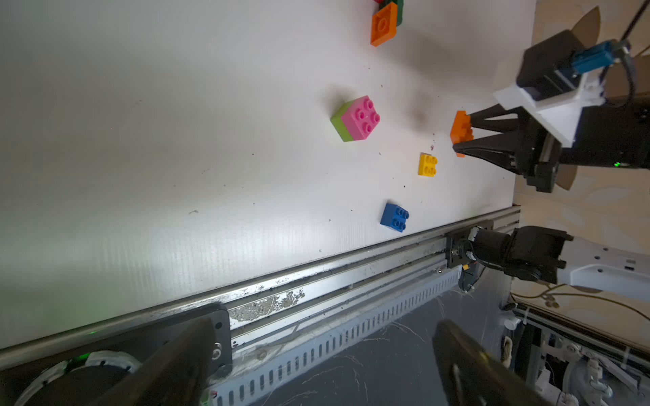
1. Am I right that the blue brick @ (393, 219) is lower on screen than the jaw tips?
No
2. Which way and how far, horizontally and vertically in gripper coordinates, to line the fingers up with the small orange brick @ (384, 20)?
0.073 metres right / 0.147 metres up
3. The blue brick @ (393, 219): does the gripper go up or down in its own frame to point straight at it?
Down
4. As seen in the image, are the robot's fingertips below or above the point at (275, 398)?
Above
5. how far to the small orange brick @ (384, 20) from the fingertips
0.311 metres
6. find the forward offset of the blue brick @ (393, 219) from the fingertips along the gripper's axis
0.216 metres
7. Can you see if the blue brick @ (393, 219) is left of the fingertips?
No
